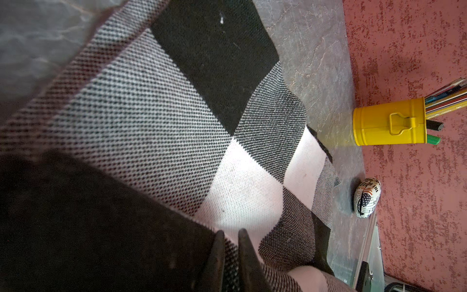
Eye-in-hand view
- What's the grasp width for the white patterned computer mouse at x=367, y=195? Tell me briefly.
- 5.1 cm, roughly.
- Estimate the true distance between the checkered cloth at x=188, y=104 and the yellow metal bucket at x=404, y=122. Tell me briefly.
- It's about 43.9 cm.
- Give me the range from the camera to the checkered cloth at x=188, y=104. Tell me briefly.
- The depth is 9.7 cm.
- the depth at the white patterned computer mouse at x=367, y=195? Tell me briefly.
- About 33.9 cm from the camera.
